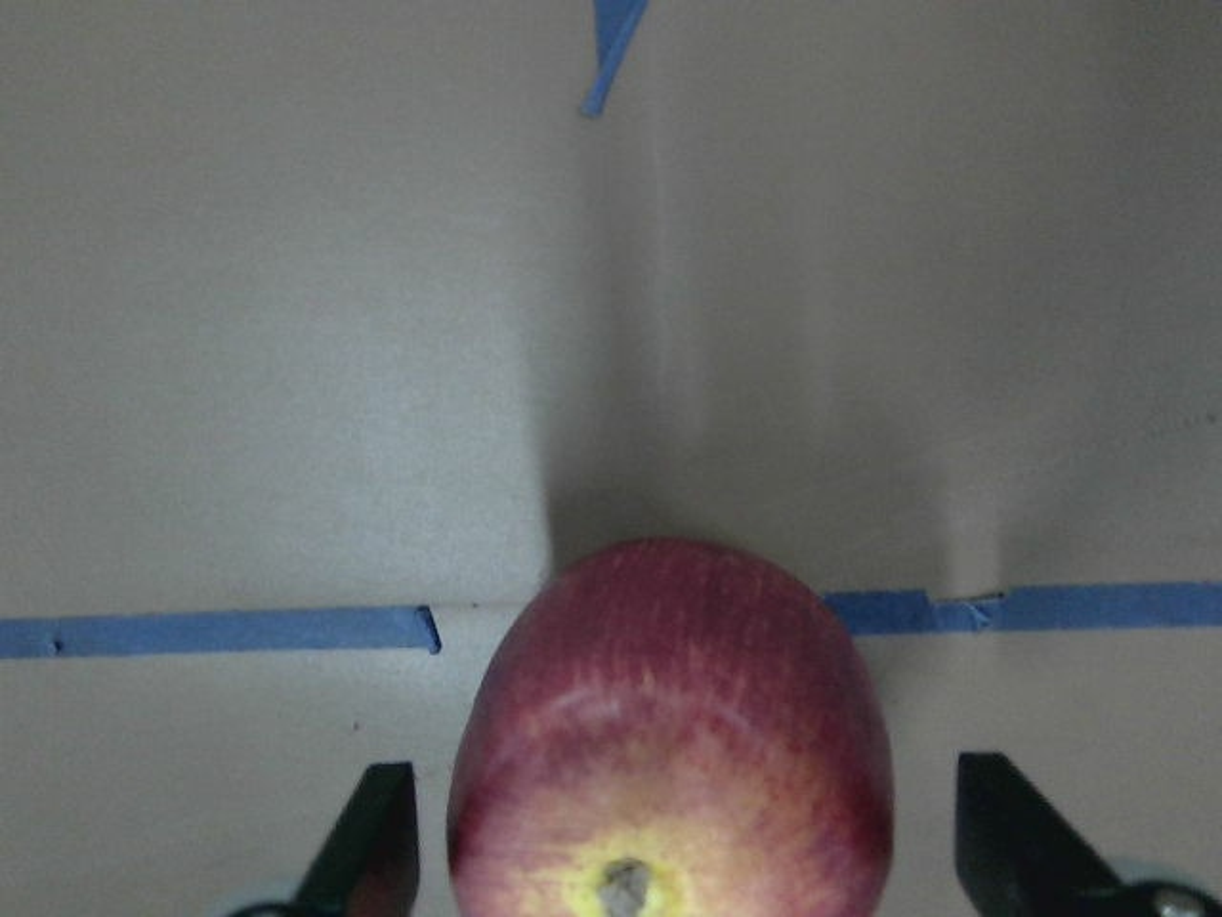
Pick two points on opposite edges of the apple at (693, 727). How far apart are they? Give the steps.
Actual size ~ 6.7 cm
Edges: (466, 727), (883, 727)
Apparent size = 883 - 466 = 417 px
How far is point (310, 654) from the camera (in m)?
0.195
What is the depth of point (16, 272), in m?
0.177
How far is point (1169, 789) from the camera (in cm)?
18.5
